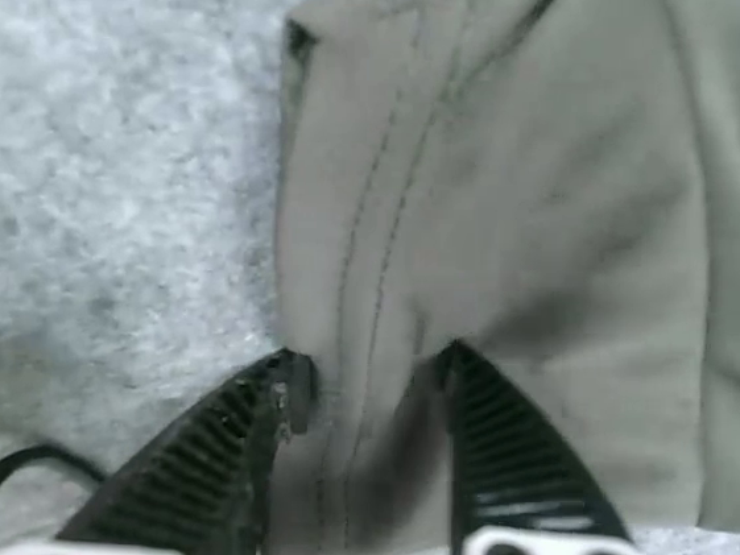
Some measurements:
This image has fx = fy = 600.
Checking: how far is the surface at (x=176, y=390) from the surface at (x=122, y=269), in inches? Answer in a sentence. I get 1.1 inches.
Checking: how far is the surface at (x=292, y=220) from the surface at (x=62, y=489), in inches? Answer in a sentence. I get 2.9 inches.
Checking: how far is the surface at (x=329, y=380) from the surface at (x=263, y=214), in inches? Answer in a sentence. I get 1.5 inches.
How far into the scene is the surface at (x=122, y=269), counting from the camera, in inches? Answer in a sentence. Its depth is about 3.9 inches.
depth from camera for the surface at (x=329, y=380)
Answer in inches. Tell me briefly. 4.7 inches from the camera.
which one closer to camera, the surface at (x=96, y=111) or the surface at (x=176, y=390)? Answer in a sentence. It looks like the surface at (x=96, y=111) is nearer.
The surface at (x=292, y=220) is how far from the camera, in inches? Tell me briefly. Looks like 4.0 inches.
